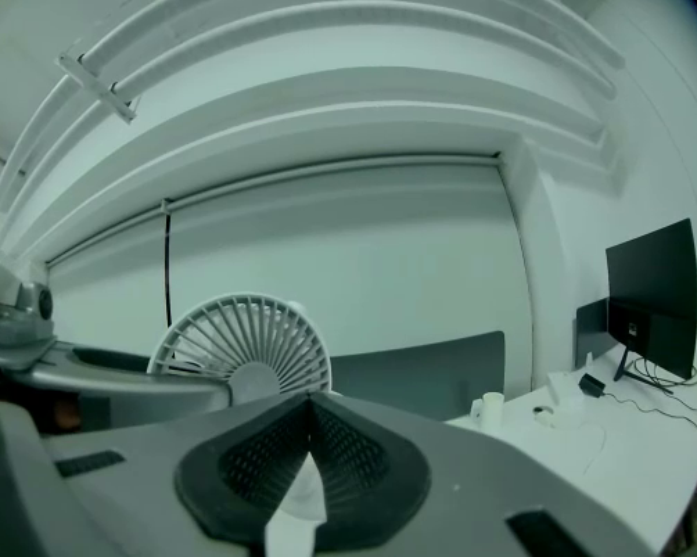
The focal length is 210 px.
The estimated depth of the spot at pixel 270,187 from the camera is 87.7 cm.
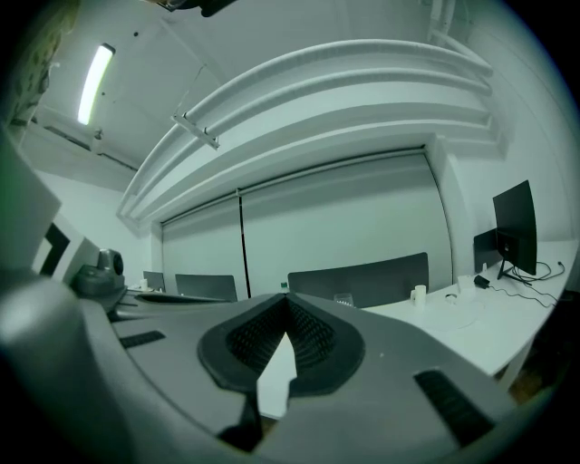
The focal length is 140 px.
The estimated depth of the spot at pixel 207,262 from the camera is 136.9 cm.
